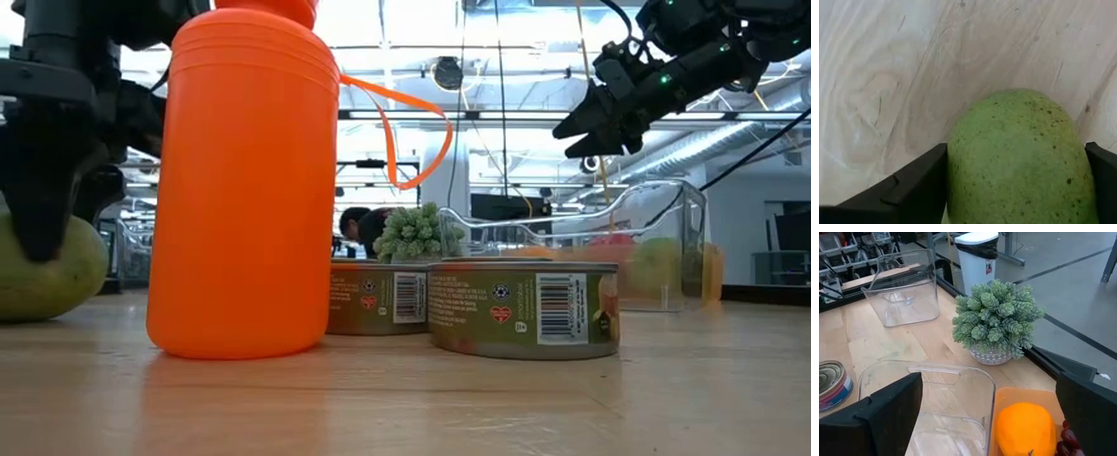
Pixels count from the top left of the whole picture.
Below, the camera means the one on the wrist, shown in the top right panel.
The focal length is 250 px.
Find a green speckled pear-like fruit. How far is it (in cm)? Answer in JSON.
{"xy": [1019, 168], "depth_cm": 8.1}
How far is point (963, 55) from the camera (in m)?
0.122
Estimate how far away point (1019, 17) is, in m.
0.120
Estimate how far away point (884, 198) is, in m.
0.061
